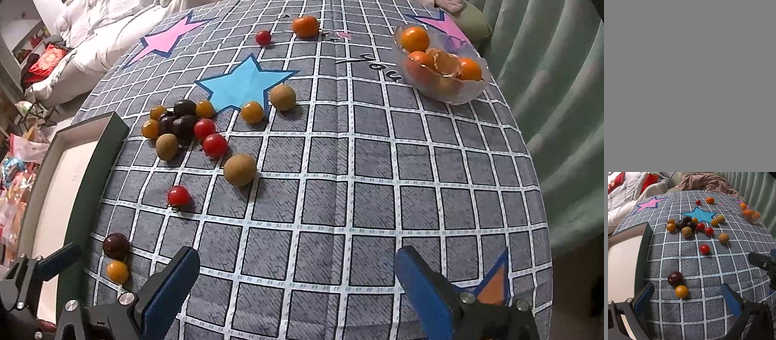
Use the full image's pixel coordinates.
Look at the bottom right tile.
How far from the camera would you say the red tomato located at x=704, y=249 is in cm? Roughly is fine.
16 cm
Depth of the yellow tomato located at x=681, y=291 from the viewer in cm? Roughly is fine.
11 cm
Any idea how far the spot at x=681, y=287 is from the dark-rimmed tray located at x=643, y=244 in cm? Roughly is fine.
12 cm
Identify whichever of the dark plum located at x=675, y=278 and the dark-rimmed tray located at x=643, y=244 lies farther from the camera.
The dark-rimmed tray
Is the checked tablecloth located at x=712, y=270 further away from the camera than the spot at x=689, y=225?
No
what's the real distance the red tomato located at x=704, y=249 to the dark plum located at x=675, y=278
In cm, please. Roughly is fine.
8 cm
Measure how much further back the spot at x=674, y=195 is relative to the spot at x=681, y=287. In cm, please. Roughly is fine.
27 cm
